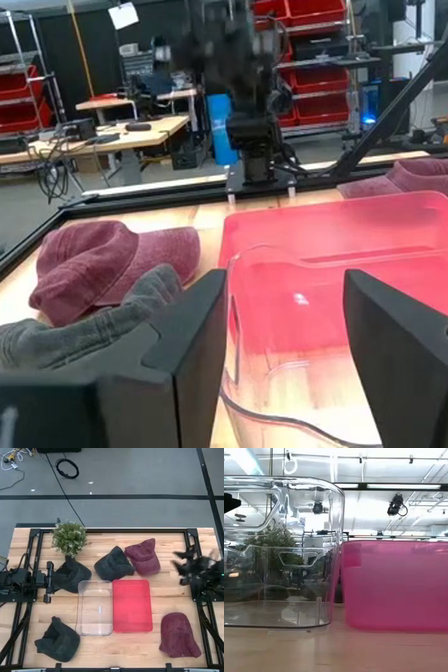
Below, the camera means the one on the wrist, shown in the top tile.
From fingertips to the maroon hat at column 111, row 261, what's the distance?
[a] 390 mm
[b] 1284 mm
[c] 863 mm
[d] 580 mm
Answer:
a
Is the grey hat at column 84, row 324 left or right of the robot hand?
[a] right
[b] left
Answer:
b
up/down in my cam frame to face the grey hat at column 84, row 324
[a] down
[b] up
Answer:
a
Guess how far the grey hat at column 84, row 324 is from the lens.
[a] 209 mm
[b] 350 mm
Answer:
b
